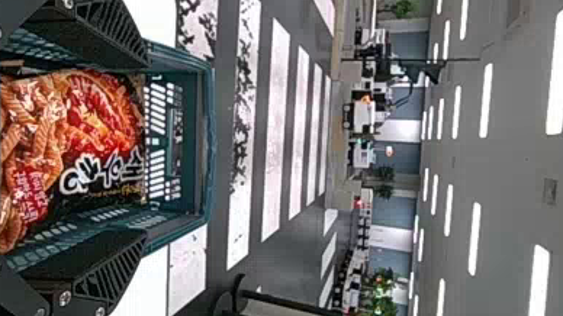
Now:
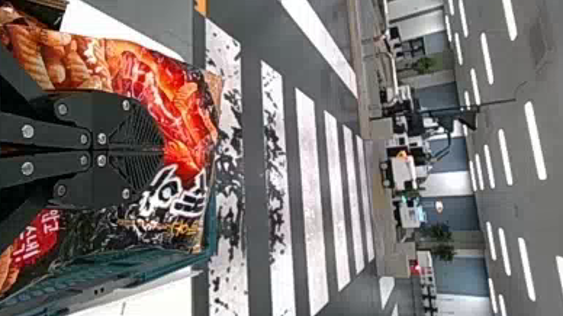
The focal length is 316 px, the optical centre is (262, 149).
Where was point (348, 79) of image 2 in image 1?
[327, 13]
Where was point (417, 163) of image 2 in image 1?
[377, 108]
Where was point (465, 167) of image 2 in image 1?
[418, 117]
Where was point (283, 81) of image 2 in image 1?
[262, 9]
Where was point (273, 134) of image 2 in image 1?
[246, 66]
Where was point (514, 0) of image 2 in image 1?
out of view
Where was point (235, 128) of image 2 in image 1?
[208, 56]
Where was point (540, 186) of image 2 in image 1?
[479, 142]
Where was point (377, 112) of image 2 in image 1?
[350, 53]
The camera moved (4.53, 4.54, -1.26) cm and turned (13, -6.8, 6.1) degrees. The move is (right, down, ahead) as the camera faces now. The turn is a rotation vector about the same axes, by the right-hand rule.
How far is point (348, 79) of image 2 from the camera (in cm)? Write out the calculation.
In image 1: (327, 13)
Lens distortion: small
Corrected for the turn = (327, 13) rotated by (-13, 6.8, -6.1) degrees = (351, 81)
Shift in x = 351 - 348 = 3 px, too small to triangulate
Depth ~ 578.4 cm
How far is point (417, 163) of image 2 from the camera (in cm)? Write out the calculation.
In image 1: (377, 108)
Lens distortion: small
Corrected for the turn = (377, 108) rotated by (-13, 6.8, -6.1) degrees = (419, 165)
Shift in x = 419 - 417 = 2 px, too small to triangulate
Depth ~ 894.2 cm
